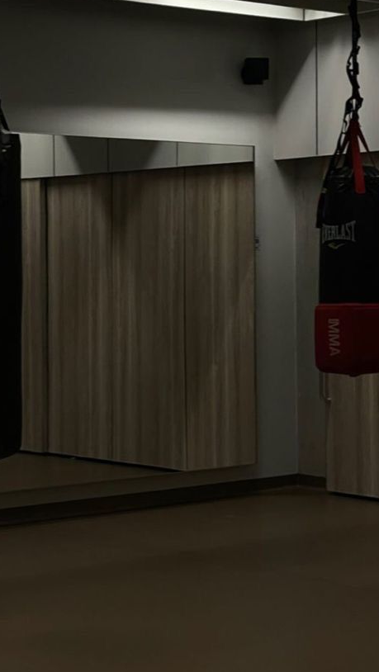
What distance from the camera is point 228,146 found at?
847cm

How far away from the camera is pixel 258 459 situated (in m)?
8.75

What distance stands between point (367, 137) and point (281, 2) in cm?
111

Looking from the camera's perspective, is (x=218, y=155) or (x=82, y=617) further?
(x=218, y=155)

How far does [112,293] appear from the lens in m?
7.93

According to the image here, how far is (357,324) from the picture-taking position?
17.2 feet

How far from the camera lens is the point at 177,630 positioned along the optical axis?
5.43 metres

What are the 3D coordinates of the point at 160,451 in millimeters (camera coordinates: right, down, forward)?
(-183, 734, 8165)

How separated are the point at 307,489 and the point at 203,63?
2959 millimetres

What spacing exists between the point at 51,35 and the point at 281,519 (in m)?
3.23

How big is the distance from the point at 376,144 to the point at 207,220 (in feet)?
3.87

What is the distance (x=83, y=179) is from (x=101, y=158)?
0.20 m

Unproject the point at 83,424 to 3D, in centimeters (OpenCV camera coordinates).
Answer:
(-64, 53, 776)

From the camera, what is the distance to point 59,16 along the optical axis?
773 centimetres

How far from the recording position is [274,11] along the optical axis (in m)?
8.08

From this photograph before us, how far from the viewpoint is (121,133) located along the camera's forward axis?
26.3 ft

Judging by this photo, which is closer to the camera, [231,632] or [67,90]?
[231,632]

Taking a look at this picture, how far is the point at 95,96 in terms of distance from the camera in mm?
7901

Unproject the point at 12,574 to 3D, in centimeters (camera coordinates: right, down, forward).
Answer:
(-88, 118, 640)

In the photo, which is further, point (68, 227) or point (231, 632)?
point (68, 227)

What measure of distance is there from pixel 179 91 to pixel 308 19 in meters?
0.95
